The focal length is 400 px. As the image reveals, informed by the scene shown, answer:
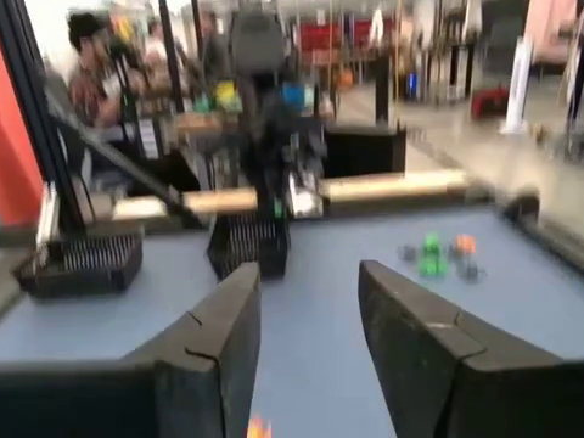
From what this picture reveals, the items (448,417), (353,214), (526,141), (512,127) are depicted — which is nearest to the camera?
(448,417)

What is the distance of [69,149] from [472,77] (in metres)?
4.773

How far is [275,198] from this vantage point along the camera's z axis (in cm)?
51.6

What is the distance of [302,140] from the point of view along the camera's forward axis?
20.65 inches

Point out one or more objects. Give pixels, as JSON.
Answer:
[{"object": "person", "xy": [96, 55]}]

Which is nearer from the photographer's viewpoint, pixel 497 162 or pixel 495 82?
pixel 497 162

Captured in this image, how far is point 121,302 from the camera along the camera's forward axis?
50.2cm

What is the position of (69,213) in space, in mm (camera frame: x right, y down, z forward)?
(-383, -9, 660)

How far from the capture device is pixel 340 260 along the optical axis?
560 mm

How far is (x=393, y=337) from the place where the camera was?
0.083 meters

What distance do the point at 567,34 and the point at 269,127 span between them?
4.496 meters

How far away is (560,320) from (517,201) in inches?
10.47

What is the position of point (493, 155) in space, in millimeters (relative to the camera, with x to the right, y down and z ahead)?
(1864, -593, 3763)

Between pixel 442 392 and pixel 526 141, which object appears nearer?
pixel 442 392

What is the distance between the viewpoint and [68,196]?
650 mm

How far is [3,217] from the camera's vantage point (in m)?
2.439

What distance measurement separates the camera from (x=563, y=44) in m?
3.859

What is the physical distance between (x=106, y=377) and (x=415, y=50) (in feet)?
16.020
